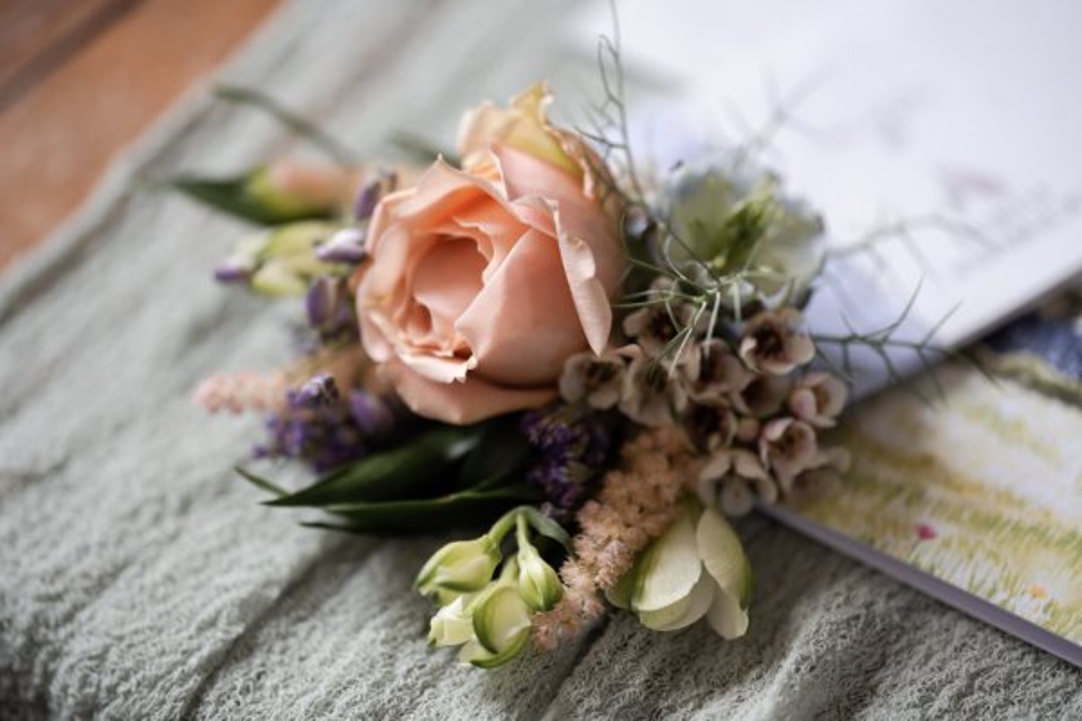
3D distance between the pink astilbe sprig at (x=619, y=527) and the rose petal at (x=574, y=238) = 1.8 inches
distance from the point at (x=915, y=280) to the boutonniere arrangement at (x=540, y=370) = 3.2 inches
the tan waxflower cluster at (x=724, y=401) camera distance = 8.8 inches
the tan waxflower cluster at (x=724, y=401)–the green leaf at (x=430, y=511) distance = 2.0 inches
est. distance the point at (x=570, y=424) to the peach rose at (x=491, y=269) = 1.3 inches
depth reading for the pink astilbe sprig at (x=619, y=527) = 8.4 inches
